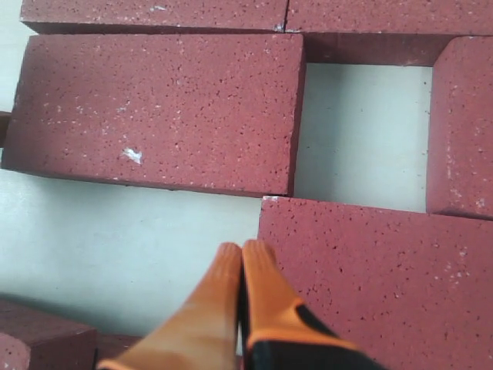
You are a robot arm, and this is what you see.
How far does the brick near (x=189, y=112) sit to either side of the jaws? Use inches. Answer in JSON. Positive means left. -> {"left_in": 1.6}
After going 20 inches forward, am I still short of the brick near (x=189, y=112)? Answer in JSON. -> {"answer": false}
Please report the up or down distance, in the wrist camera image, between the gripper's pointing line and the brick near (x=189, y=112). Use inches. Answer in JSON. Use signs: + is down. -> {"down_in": -0.5}
